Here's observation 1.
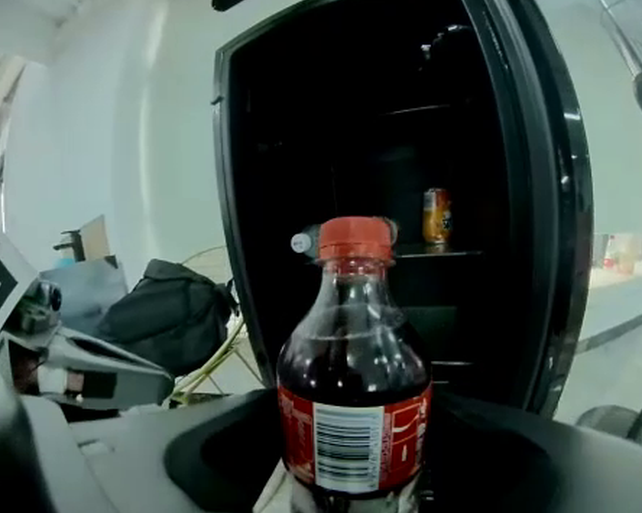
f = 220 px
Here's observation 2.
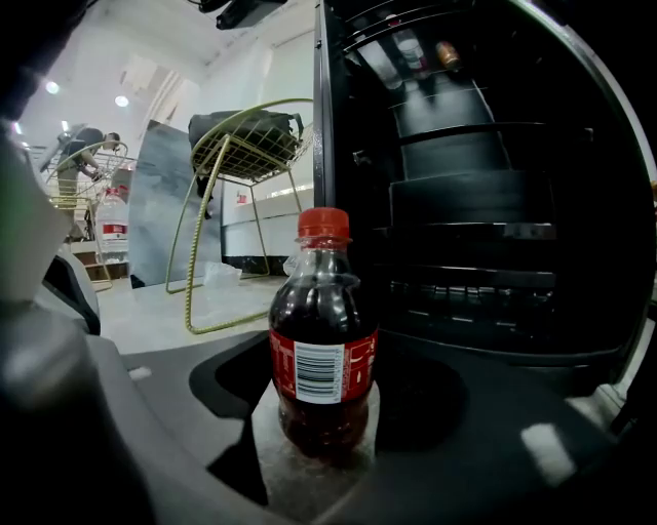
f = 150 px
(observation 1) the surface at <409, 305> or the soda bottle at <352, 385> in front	soda bottle at <352, 385>
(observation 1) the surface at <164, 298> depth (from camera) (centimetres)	53
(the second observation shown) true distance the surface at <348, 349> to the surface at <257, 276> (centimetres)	80
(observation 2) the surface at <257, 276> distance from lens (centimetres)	77
